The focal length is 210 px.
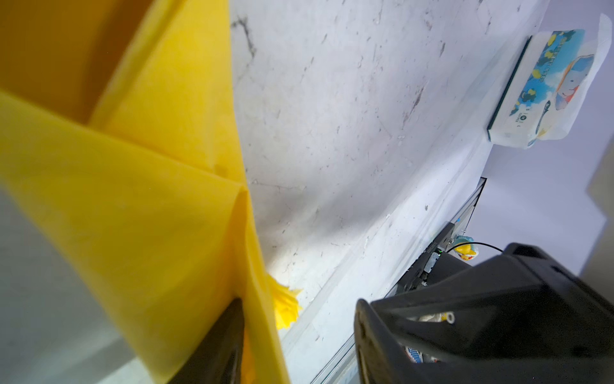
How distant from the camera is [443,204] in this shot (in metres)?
0.330

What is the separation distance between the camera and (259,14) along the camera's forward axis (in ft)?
0.220

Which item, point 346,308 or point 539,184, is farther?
point 539,184

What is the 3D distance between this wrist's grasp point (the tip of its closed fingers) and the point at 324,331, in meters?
0.120

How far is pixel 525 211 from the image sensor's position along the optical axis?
505 mm

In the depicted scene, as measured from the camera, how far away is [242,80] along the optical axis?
2.78 inches

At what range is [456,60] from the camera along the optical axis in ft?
0.582

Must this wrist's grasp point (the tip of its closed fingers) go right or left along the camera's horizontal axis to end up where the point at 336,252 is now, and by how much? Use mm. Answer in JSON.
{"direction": "right", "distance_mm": 26}

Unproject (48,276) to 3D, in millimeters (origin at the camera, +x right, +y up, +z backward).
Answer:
(-67, -22, -57)

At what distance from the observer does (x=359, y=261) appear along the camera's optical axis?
0.190 metres

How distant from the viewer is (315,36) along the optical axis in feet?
0.271

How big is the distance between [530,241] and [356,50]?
69.5 centimetres

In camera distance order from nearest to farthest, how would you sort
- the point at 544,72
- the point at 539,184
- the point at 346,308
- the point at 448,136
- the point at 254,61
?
the point at 254,61, the point at 346,308, the point at 448,136, the point at 544,72, the point at 539,184

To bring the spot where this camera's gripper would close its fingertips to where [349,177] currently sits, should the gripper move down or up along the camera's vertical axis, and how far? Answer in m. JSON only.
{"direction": "up", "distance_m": 0.058}

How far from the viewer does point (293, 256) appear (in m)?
0.123

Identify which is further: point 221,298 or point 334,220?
point 334,220

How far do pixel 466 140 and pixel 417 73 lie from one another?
20.7 cm

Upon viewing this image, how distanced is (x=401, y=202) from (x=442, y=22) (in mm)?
132

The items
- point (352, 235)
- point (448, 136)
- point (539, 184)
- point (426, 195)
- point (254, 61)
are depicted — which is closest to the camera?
point (254, 61)

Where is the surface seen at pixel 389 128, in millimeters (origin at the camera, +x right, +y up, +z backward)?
(58, 38, -143)

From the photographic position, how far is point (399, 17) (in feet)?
0.366

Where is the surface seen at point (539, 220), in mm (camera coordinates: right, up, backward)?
(543, -68, -490)

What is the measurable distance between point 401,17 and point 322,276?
15.3 centimetres

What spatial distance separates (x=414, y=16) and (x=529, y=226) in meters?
0.636

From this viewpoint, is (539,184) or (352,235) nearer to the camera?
(352,235)

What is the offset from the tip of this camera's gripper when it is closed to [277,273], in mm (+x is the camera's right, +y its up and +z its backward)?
(-13, 7, -25)

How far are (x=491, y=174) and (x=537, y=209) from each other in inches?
4.38
